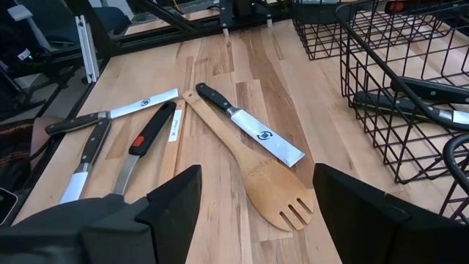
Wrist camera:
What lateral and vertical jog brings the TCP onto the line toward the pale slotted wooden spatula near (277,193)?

3.3 cm to the right and 10.4 cm down

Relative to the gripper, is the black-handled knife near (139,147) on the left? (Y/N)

Y

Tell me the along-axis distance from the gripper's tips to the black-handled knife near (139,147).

21.1 cm

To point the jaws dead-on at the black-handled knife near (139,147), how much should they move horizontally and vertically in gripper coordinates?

15.2 cm to the left and 8.3 cm down

